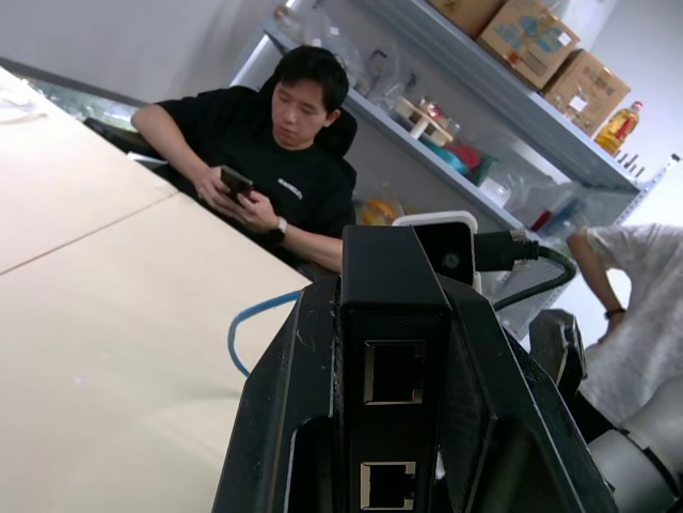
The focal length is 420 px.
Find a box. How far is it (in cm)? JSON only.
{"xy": [584, 90], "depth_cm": 147.0}
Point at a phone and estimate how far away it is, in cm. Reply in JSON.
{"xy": [238, 182], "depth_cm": 88.7}
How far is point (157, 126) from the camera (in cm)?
98.9
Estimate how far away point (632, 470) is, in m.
0.290
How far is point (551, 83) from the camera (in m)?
1.482
